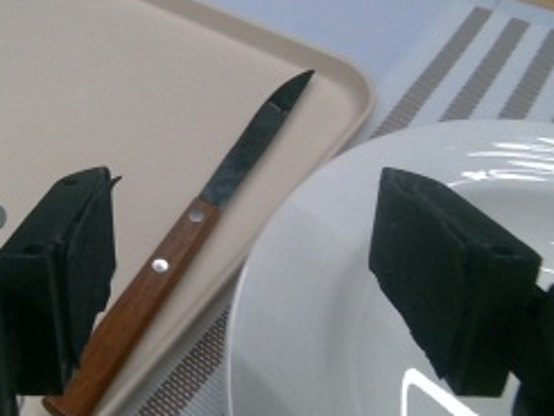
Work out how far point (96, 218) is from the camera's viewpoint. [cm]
8.3 centimetres
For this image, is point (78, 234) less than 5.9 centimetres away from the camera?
no
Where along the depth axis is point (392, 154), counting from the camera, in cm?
19.6 centimetres
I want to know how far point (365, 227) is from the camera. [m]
0.180 metres
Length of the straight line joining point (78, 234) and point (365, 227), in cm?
12.3 centimetres
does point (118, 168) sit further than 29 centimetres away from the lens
no
